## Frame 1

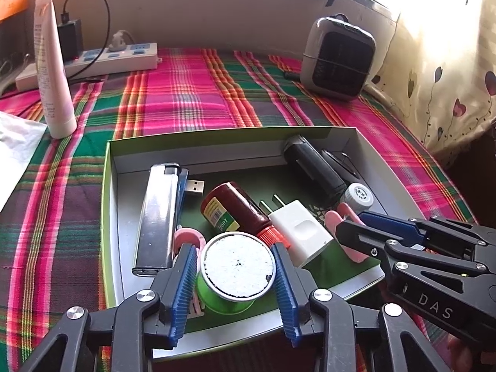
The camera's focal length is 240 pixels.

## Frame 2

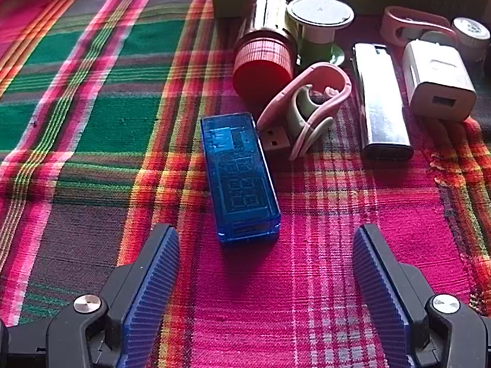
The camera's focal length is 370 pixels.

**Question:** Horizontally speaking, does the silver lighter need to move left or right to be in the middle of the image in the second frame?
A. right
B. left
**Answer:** B.

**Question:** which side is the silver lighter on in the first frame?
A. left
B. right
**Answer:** A.

